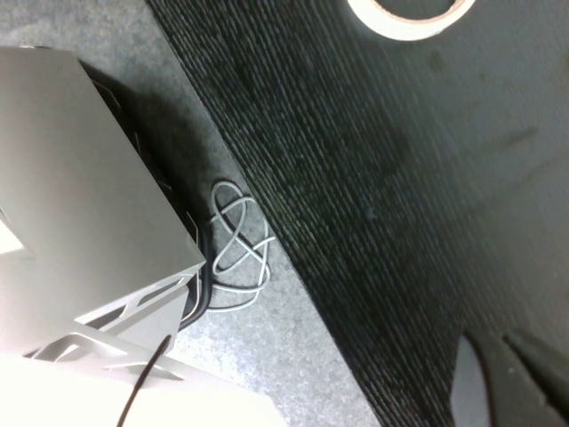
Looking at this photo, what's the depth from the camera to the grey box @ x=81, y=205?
78.7 centimeters
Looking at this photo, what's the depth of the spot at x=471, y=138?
38.6 centimeters
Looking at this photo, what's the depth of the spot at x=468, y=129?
38.5 centimeters
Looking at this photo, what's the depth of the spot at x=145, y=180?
107.0 centimeters
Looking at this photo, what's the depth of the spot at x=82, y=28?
128.1 centimeters
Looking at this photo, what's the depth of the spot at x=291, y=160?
38.0 centimeters
